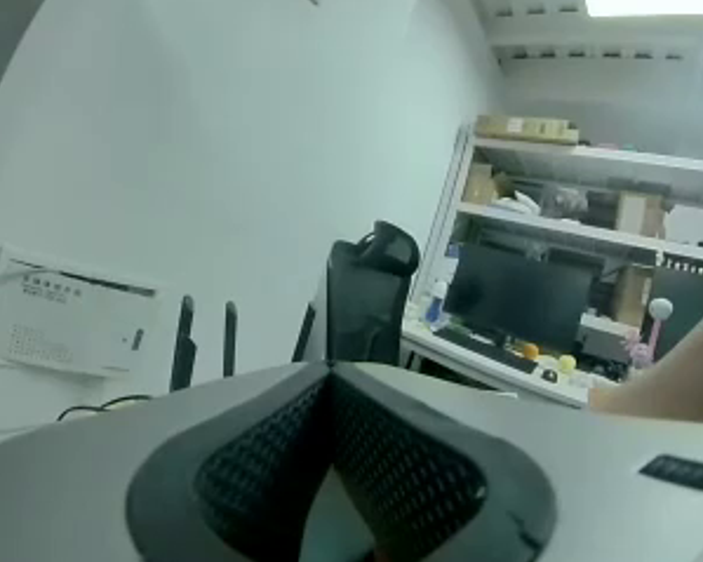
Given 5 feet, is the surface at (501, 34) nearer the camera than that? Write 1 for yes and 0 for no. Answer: 0
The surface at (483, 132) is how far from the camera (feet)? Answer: Around 6.2 feet.
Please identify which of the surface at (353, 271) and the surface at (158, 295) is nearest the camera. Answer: The surface at (158, 295).
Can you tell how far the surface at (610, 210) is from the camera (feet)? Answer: Around 6.6 feet.
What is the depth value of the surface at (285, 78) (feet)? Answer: Around 2.4 feet.
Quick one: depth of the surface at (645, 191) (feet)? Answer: Around 6.0 feet.
